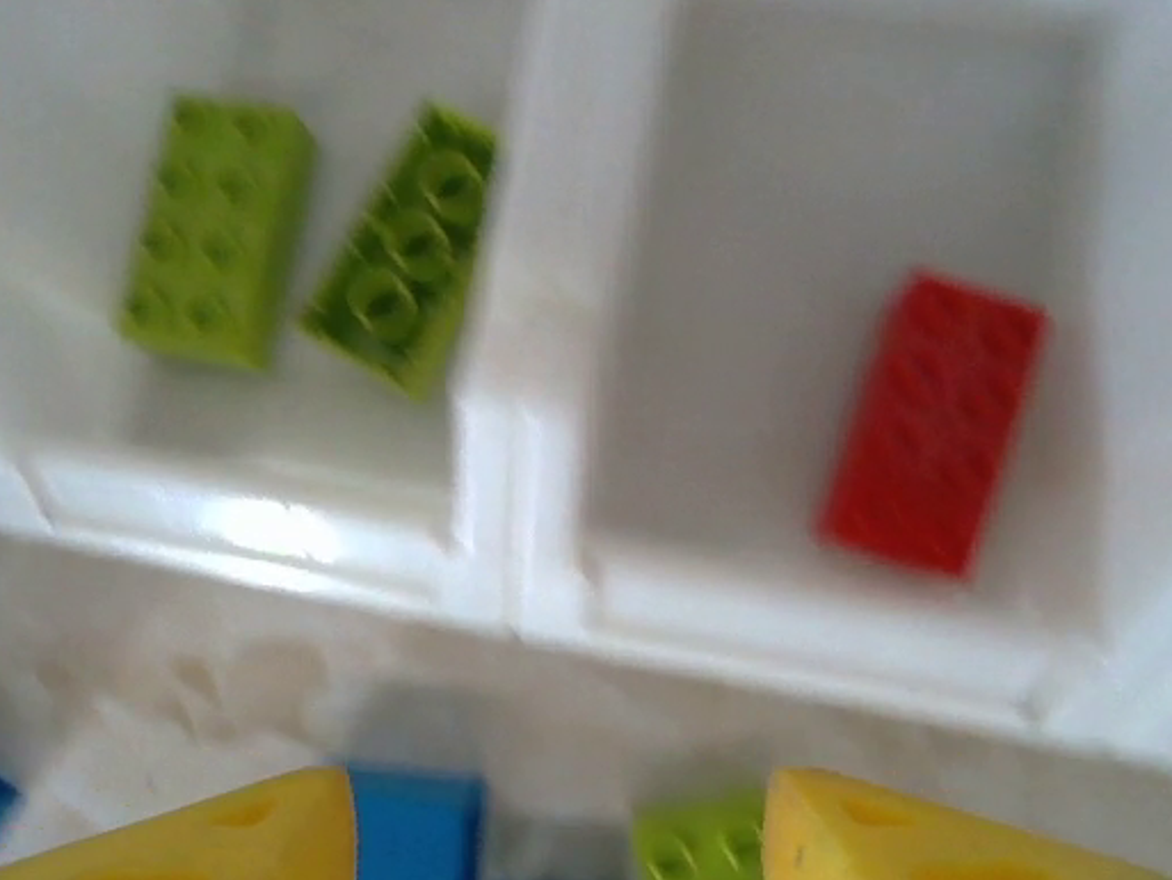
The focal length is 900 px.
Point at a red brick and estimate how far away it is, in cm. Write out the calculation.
Position in the image: (933, 424)
Opposite edges: (887, 563), (979, 287)
Apparent size = sqrt((979 - 887)^2 + (563 - 287)^2) = 291 px
Actual size: about 6.5 cm
Distance from the camera = focal length * actual size / apparent size = 900 * 6.5 / 291 = 20.1 cm
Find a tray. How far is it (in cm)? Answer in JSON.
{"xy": [510, 488], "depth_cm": 15.9}
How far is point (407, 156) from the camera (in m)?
0.21
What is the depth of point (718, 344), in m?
0.22
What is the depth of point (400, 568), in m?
0.18
